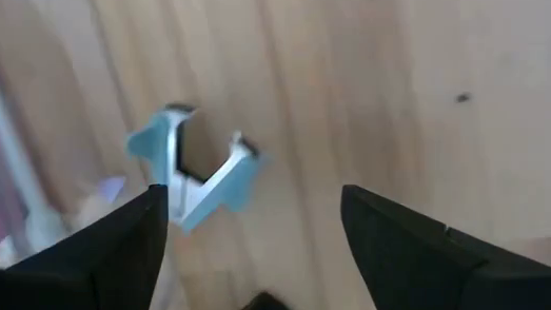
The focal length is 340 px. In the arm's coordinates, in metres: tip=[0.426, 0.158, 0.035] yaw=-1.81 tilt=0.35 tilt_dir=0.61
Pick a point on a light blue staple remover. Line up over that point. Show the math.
Light blue staple remover: at (192, 195)
Spot straight below the gripper: (275, 176)
Gap right in the picture ≈ -0.032 m
Gap up in the picture ≈ -0.006 m
Picture right, in the arm's axes = (cos(yaw), sin(yaw)) = (cos(-1.81), sin(-1.81)) = (-0.237, -0.972)
Picture up, in the arm's axes = (-sin(yaw), cos(yaw)) = (0.972, -0.237)
Move = gap right · picture right + gap up · picture up = -0.032 · (-0.237, -0.972) + (-0.006) · (0.972, -0.237) = (0.002, 0.033) m
Target = tip + move = (0.426, 0.158) + (0.002, 0.033) = (0.428, 0.191) m
Distance to move = √(0.002² + 0.033²) = 0.033 m
Already lined up (within 0.02 m)? 0.033 ≥ 0.02, so no
